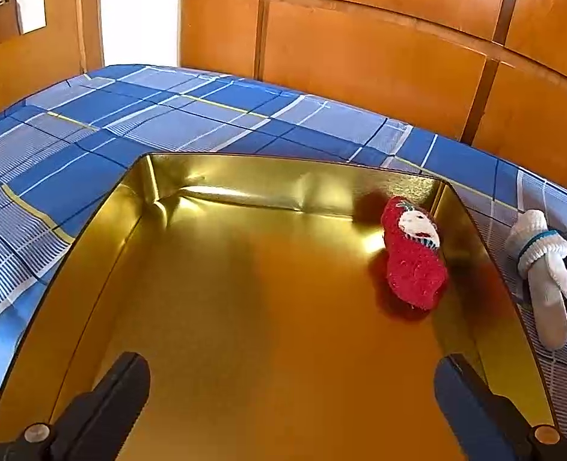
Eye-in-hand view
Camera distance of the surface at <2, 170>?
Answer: about 36.0 cm
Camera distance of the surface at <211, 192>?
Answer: about 32.6 cm
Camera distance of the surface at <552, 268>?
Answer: about 23.8 cm
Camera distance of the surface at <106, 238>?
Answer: about 25.0 cm
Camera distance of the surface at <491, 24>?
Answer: about 39.3 cm
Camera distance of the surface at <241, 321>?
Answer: about 23.5 cm
